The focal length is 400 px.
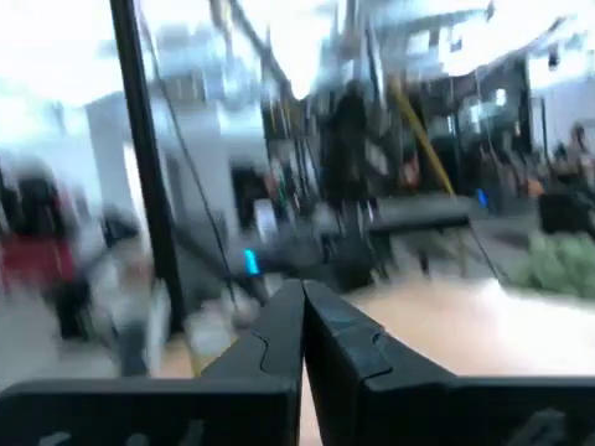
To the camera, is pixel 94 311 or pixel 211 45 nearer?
pixel 94 311

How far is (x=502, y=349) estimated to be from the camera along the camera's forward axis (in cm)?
28.6

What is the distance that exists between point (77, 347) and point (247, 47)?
3.510m

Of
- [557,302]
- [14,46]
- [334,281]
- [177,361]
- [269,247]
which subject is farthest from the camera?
[14,46]

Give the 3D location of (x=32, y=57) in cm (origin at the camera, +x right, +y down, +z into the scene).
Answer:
(-232.2, -145.4, 334.7)

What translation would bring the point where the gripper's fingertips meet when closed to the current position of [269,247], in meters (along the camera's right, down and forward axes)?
(-0.091, 0.056, 1.138)

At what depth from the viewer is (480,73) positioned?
14.238 feet

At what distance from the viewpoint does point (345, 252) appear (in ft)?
2.460

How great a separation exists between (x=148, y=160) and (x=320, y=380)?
2.401 ft

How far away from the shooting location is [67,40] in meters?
3.363

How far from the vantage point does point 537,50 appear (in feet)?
13.758

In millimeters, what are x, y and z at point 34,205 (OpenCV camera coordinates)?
(-2418, -165, 3505)

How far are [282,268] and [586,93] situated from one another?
4252mm

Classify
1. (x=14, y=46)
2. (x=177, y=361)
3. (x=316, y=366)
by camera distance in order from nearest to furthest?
(x=316, y=366) < (x=177, y=361) < (x=14, y=46)

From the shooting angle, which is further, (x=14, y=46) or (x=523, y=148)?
(x=523, y=148)

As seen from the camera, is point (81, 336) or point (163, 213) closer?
point (163, 213)

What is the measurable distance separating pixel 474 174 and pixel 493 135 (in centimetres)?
43.7

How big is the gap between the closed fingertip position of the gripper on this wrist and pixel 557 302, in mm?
335

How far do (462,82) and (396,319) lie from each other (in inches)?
181.55

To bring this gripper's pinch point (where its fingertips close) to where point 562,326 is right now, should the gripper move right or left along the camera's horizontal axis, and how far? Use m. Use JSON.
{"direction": "right", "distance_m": 0.194}

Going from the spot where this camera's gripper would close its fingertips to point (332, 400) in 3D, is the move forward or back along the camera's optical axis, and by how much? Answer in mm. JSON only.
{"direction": "back", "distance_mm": 33}

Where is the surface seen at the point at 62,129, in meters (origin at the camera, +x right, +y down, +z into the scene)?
(-2.121, -0.846, 3.472)

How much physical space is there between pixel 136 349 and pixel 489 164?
14.546 feet

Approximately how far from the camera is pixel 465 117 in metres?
4.428

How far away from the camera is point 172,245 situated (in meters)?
0.765

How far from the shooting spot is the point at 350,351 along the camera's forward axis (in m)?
0.068

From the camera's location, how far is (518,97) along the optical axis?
14.076 ft
